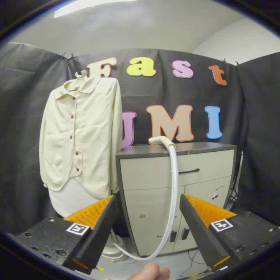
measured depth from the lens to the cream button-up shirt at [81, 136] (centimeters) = 49.5
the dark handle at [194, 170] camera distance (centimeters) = 45.7
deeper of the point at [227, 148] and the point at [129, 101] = point at [129, 101]
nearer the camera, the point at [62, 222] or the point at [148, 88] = point at [62, 222]
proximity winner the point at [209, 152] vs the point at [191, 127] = point at [209, 152]
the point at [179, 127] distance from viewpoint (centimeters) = 89.9
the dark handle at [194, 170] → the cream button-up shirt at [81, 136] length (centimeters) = 48.9
